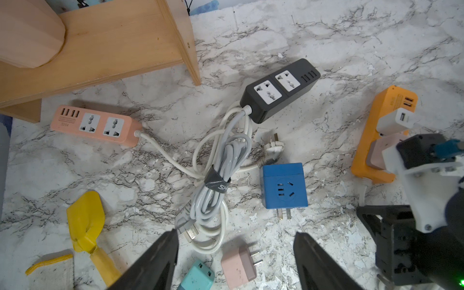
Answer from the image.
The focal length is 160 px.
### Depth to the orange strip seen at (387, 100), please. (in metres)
0.28

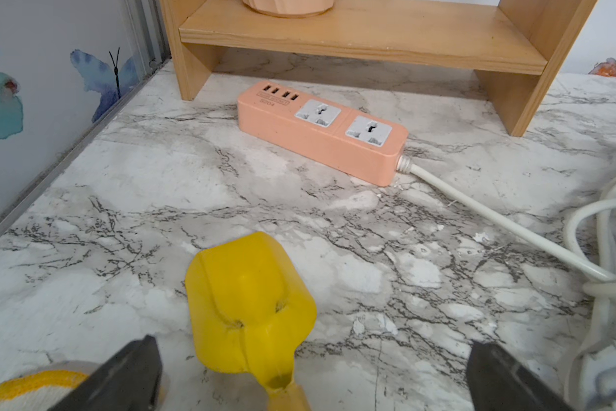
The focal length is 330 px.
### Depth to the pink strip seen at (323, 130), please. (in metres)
0.28

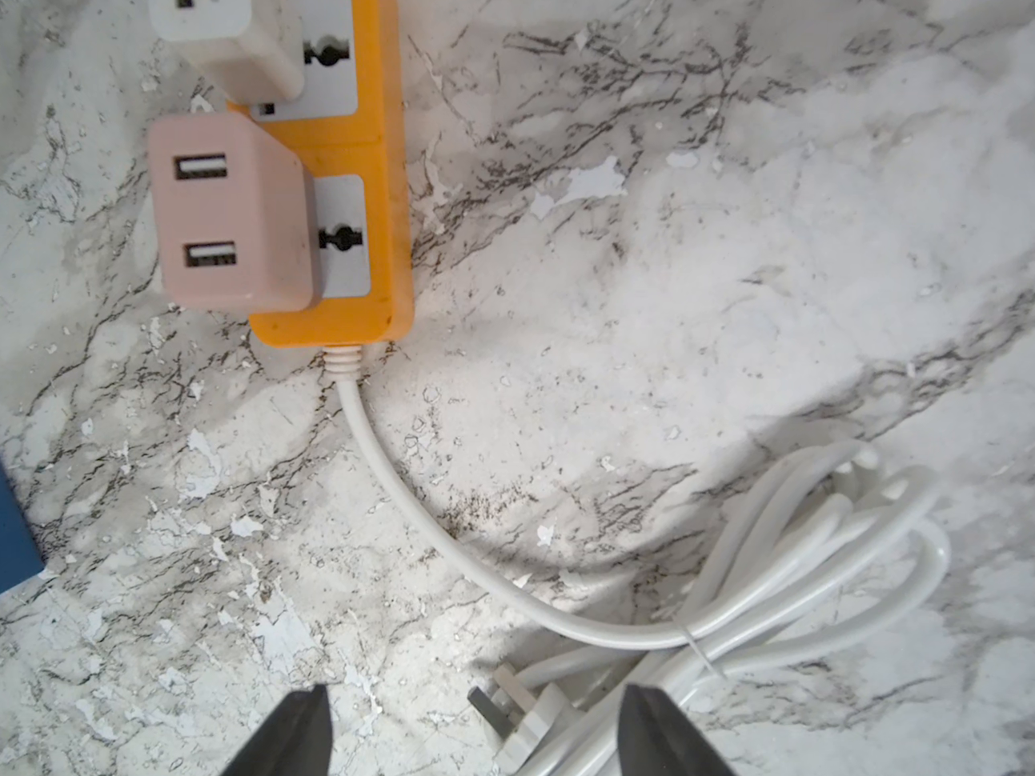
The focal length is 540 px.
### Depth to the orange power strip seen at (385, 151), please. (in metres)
0.16

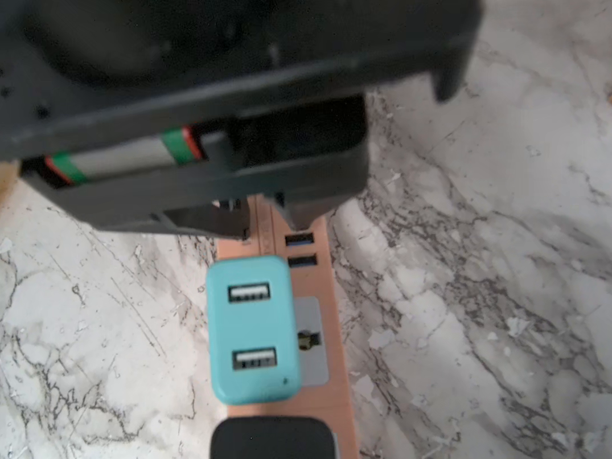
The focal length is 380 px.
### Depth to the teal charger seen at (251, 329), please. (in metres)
0.11

